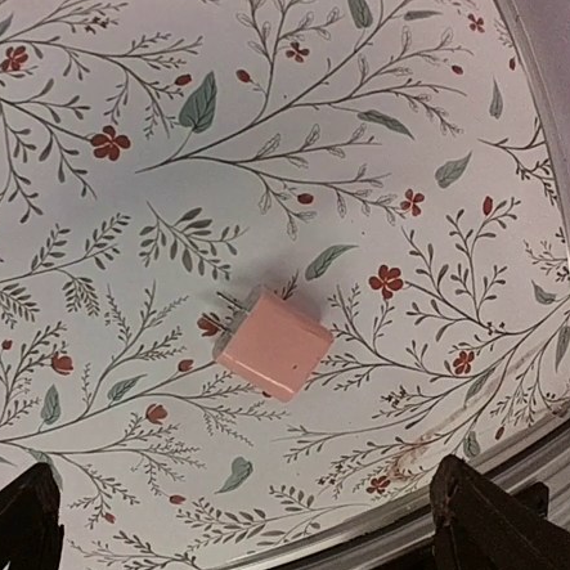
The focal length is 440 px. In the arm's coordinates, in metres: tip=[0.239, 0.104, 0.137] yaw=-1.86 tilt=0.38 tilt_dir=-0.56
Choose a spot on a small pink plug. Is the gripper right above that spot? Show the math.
Small pink plug: pixel (273, 345)
Going straight down, the gripper lands at: (218, 364)
Error right in the image ≈ 0.025 m
Error up in the image ≈ 0.008 m
Image right, in the arm's axes = (cos(yaw), sin(yaw)) = (cos(-1.86), sin(-1.86)) = (-0.285, -0.958)
Image up, in the arm's axes = (-sin(yaw), cos(yaw)) = (0.958, -0.285)
Move = error right * image right + error up * image up = 0.025 * (-0.285, -0.958) + 0.008 * (0.958, -0.285) = (0.001, -0.026) m
Goal = tip + move = (0.239, 0.104) + (0.001, -0.026) = (0.240, 0.078) m
Length of the move = sqrt(0.001^2 + (-0.026)^2) = 0.026 m
Lined up (within 0.02 m)? 0.026 >= 0.02, so no
